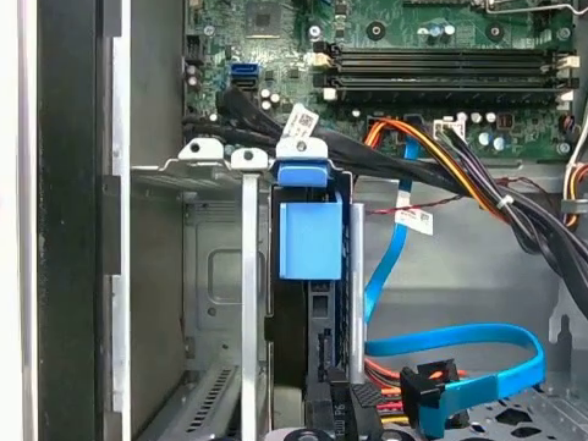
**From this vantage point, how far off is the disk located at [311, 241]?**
Depth: 6.5 inches.

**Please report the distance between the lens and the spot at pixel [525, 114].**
The camera is 11.8 inches from the spot at pixel [525, 114].

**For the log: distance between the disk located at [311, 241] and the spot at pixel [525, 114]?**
Approximately 8.2 inches.

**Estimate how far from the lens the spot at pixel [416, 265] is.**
That's 12.7 inches.

